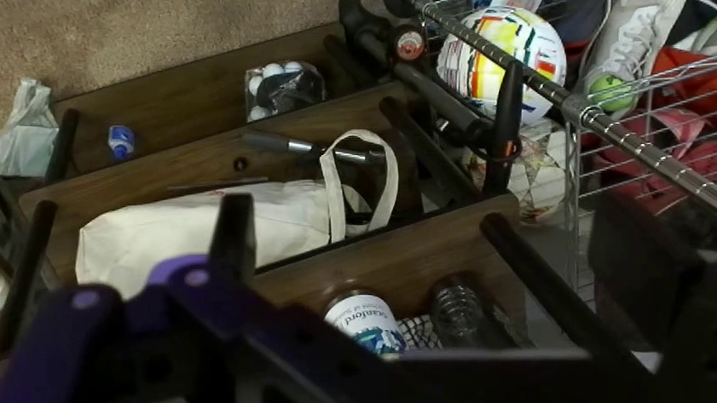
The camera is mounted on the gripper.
the spot at (94, 76) depth from viewpoint - 1212 mm
far object the spot at (604, 237) vs the spot at (571, 168) - the spot at (571, 168)
proximity winner the spot at (332, 55) vs the spot at (403, 350) - the spot at (403, 350)
the spot at (562, 168) / the spot at (162, 135) distance - 790 mm
camera depth of the spot at (562, 168) - 1097 mm
viewer distance to the spot at (162, 135) - 1291 mm
